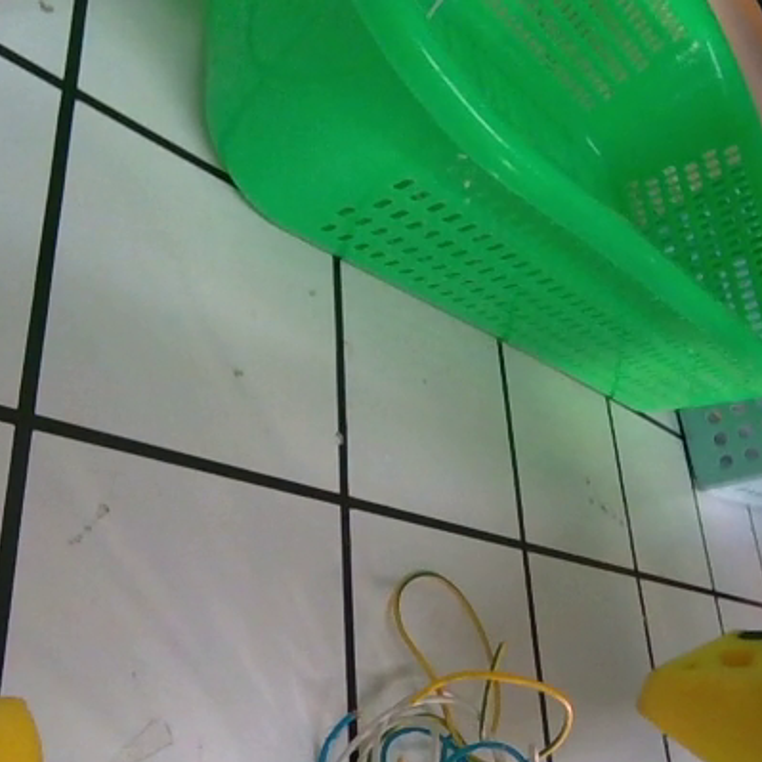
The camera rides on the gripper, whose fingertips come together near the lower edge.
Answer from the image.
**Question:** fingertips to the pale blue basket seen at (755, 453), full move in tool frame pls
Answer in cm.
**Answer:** The hand-frame displacement from the fingertips to the pale blue basket seen at (755, 453) is 21 cm right, 12 cm down and 33 cm forward.

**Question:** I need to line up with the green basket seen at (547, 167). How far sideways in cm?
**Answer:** The sideways correction needed to align the end effector with the green basket seen at (547, 167) is 3 cm right.

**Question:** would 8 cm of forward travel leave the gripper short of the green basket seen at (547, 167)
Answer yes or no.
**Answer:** Yes.

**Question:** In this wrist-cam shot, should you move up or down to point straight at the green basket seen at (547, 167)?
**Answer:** To face the green basket seen at (547, 167) head-on, the arm should shift in its camera frame up.

